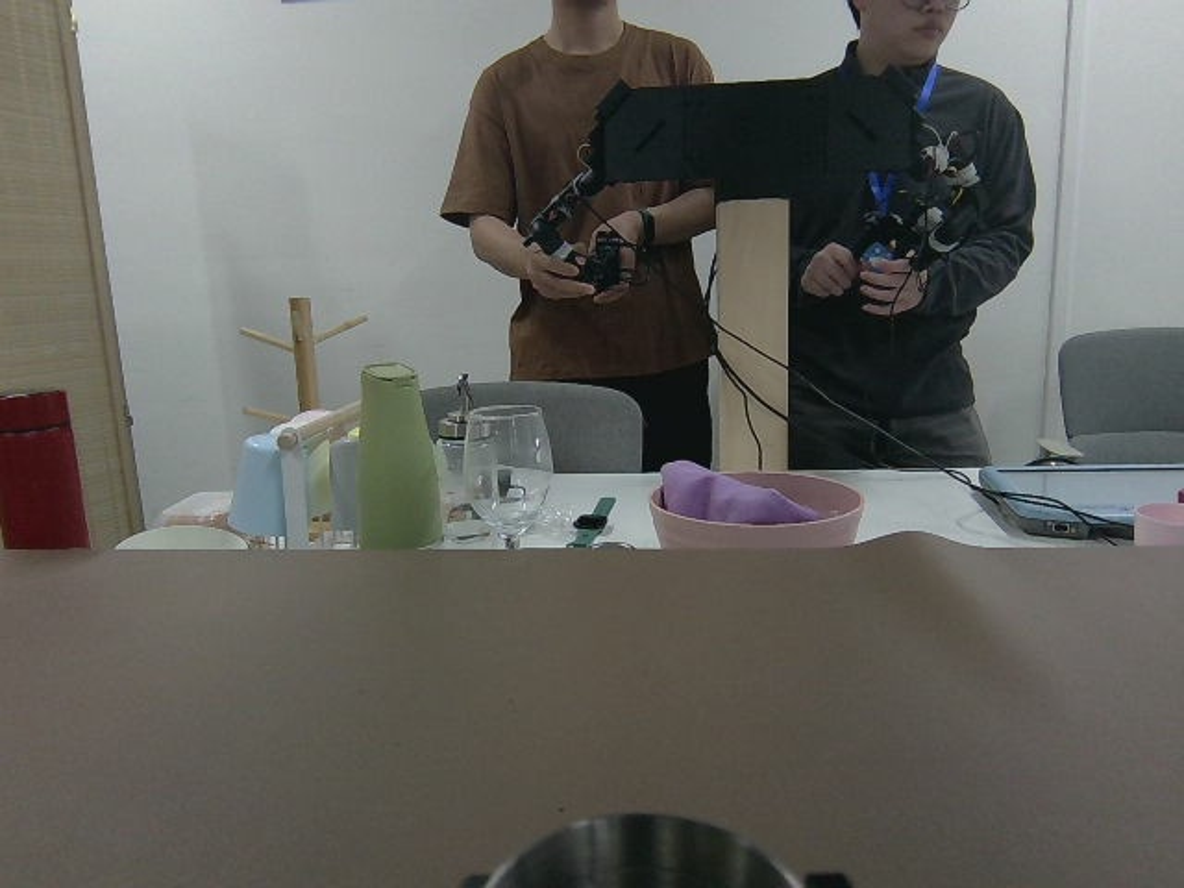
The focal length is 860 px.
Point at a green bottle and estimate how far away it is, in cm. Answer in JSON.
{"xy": [396, 457], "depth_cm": 69.7}
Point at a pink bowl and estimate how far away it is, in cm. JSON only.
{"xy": [833, 528], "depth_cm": 71.8}
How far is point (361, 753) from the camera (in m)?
0.377
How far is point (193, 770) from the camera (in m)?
0.369
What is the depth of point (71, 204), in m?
1.670
